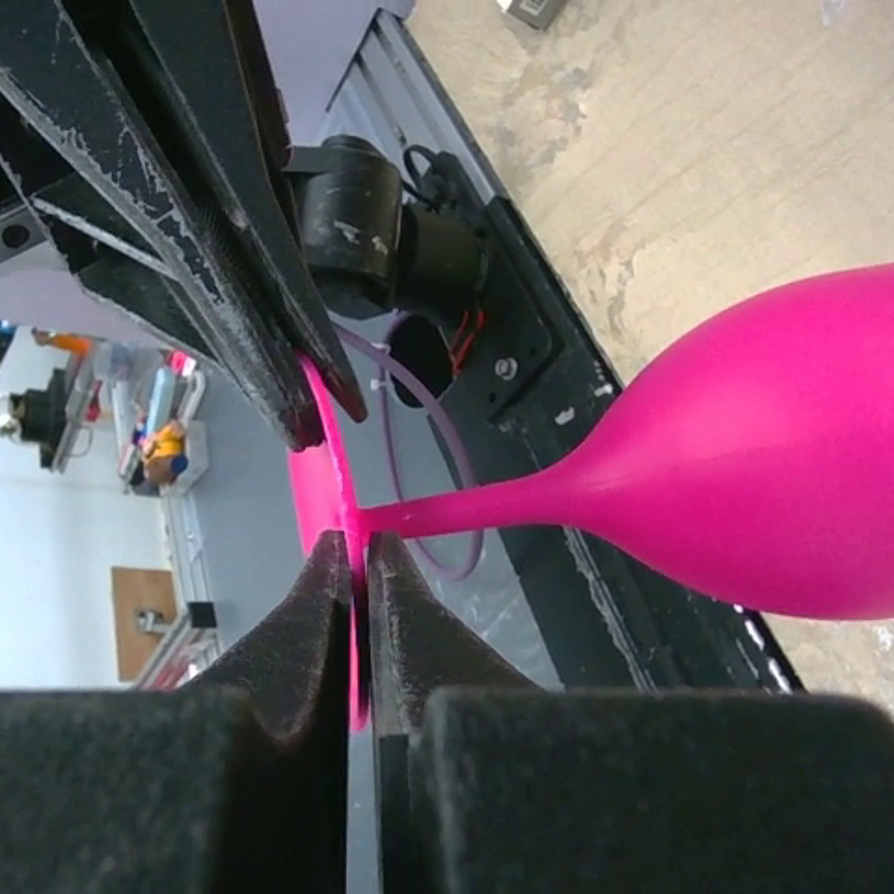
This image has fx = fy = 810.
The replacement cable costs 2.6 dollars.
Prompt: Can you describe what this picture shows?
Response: Dark gripper fingers hold a bright pink plastic wine glass by its base, with a second black gripper touching it, above a grey surface and a pale wooden-looking area in a cluttered room.

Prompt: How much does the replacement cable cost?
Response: The replacement cable costs 2.6 dollars.

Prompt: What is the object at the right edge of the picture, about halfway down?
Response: A pink wine glass

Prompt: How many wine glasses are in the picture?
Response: One wine glass

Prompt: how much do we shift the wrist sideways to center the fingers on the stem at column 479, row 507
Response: Best guess: 23 mm to the right.

